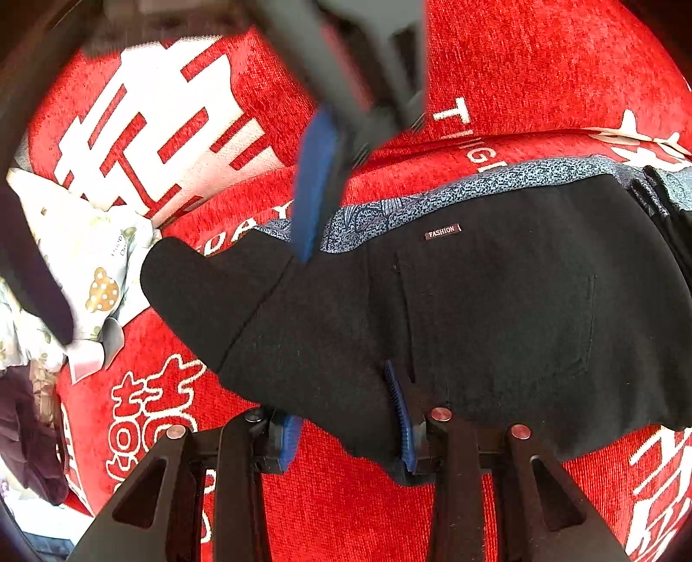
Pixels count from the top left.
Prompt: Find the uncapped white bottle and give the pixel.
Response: Uncapped white bottle not visible

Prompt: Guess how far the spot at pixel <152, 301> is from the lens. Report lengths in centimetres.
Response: 7.5 cm

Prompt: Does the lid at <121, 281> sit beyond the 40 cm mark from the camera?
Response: Not in view

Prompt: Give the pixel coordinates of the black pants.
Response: <475, 311>

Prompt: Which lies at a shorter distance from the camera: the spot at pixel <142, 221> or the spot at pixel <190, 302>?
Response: The spot at pixel <190, 302>

